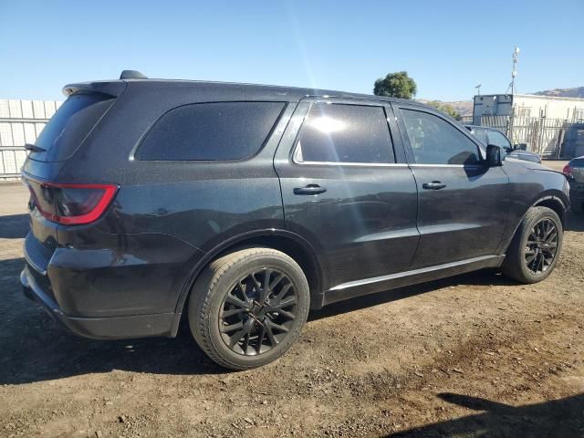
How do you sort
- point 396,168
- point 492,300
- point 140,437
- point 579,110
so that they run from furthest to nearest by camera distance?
1. point 579,110
2. point 492,300
3. point 396,168
4. point 140,437

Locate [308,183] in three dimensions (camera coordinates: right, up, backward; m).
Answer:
(0.12, 0.25, -3.04)

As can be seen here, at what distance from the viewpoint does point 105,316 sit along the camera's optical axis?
2.52 meters

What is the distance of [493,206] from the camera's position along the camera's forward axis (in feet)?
13.4

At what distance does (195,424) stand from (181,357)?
2.56ft

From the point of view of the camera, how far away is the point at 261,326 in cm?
292

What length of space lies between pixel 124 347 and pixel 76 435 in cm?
97

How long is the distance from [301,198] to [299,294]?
2.21 ft

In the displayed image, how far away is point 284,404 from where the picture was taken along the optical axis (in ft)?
8.38

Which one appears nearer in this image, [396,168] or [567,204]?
[396,168]

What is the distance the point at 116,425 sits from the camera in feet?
7.77

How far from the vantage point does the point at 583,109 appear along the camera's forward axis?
27.5 m

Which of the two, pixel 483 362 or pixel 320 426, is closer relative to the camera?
pixel 320 426

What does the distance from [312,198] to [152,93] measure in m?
1.23

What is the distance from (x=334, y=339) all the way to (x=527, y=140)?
25196 mm

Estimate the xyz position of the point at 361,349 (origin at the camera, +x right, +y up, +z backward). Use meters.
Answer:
(0.51, -0.96, -3.20)

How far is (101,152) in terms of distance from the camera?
98.4 inches

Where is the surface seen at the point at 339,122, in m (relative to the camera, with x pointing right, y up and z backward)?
(0.37, 0.74, -3.34)

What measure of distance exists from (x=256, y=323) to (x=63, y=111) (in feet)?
6.26

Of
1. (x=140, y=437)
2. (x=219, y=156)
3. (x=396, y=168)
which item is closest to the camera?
(x=140, y=437)

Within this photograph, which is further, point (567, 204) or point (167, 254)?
point (567, 204)

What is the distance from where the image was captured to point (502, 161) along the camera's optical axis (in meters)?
4.12

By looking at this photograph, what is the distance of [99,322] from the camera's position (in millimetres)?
2520
